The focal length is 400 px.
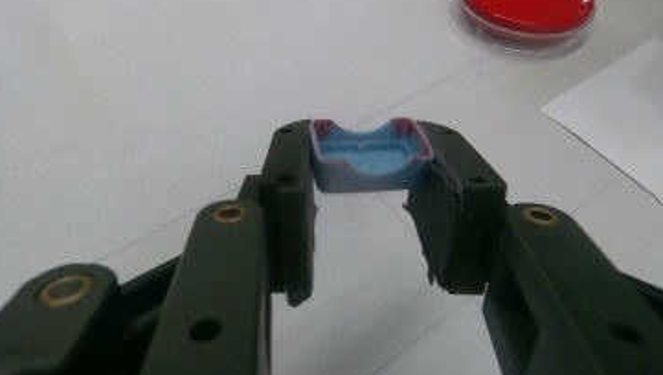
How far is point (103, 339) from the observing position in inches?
2.15

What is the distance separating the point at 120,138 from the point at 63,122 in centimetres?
3.3

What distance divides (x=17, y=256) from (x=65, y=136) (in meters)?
0.062

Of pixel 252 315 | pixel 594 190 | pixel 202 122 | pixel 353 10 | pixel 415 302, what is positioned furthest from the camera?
pixel 353 10

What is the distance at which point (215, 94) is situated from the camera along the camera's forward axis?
20.6cm

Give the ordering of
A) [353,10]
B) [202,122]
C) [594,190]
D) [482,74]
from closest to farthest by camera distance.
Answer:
[594,190]
[202,122]
[482,74]
[353,10]

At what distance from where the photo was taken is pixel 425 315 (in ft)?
0.462

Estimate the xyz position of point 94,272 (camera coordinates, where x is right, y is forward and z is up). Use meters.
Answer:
(-0.036, 0.061, -0.013)

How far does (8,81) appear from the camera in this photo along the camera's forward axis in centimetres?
21.1

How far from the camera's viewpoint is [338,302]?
0.472 feet

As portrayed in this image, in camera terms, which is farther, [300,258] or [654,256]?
[654,256]

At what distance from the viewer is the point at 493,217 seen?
0.078 m

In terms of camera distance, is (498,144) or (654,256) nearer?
(654,256)

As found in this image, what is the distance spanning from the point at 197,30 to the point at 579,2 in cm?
22.6

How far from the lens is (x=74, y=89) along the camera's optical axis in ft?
0.683

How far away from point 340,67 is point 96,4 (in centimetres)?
16.5

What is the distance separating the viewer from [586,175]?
0.176 m

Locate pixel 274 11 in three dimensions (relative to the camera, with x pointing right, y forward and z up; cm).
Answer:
(-3.5, 24.9, 10.9)

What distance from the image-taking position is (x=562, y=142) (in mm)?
187

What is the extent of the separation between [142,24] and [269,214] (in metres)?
0.216

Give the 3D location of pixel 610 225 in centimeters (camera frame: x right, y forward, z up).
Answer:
(11.5, 16.2, -1.6)

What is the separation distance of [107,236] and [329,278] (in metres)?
0.090
